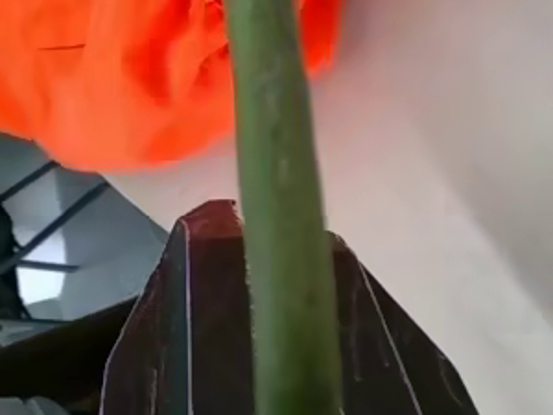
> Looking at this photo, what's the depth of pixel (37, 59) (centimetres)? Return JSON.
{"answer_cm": 25.7}
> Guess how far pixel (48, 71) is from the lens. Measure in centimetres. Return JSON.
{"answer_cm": 24.9}
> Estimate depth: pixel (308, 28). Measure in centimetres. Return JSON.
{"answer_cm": 15.5}
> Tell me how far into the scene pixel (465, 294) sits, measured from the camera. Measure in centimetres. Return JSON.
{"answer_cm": 14.9}
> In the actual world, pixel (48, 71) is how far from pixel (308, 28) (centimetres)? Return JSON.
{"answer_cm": 12.9}
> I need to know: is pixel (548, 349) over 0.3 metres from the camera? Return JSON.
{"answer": false}
